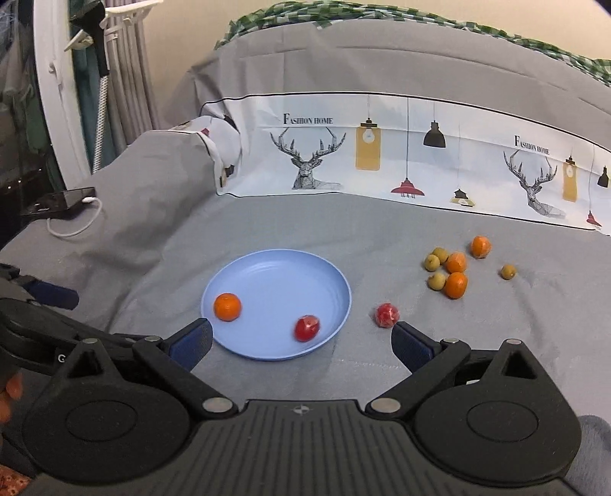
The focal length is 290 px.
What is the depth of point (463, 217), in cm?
54.4
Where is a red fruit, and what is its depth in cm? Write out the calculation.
Position in the image: (306, 327)
Opposite edges: (307, 315), (307, 341)
Apparent span = 341 - 315 = 26 px
Actual span ≈ 3.2 cm
Distance = focal length · actual span / apparent span = 290 · 3.2 / 26 = 35.7 cm
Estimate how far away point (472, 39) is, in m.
0.472
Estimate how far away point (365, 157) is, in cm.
67.6
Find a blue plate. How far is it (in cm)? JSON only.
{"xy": [283, 275], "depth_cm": 43.1}
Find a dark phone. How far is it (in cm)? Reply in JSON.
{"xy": [61, 200], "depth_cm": 32.9}
